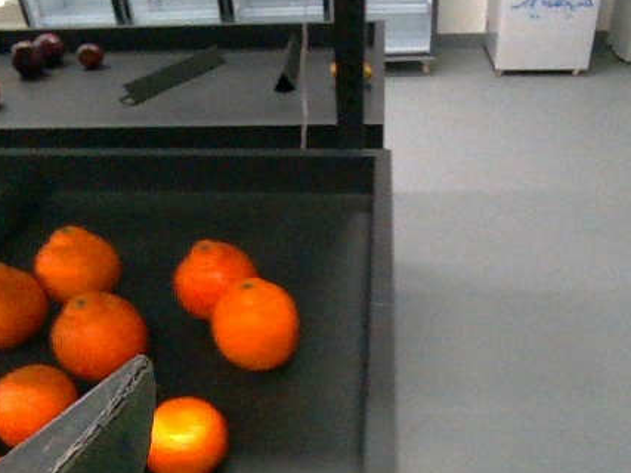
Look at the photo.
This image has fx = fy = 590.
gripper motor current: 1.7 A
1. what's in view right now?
Several oranges in a display bin with a gripper finger at the lower left, a few dark round fruits on a shelf behind, and a grey floor with white appliances at the back.
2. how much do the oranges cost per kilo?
Can't tell the price from this photo.
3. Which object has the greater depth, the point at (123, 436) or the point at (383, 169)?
point at (383, 169)
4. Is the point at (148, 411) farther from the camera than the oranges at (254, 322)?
No.
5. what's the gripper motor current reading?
1.7 A
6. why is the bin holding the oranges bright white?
It isn't, the bin is black.
